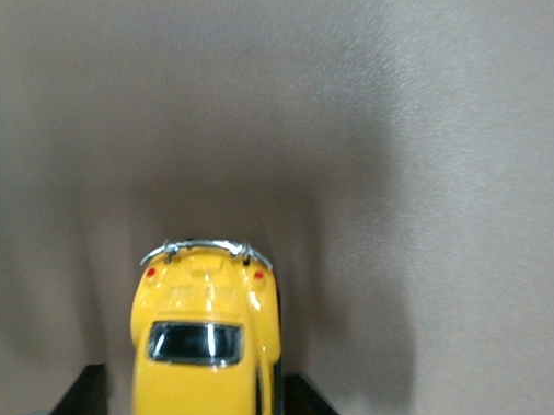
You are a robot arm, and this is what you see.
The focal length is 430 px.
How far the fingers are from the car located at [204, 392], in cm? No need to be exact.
Approx. 6 cm

